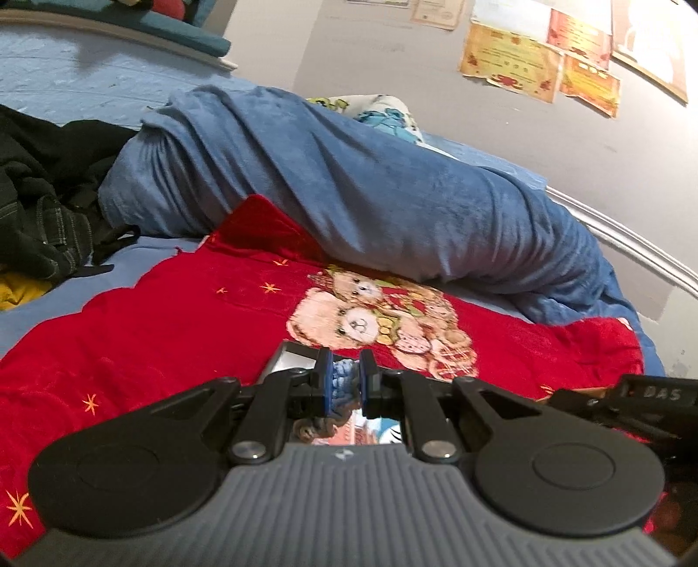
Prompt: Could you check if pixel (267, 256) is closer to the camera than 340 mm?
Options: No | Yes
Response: No

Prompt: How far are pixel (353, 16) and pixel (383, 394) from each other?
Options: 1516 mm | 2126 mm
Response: 1516 mm

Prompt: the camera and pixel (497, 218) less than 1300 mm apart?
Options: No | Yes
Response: Yes

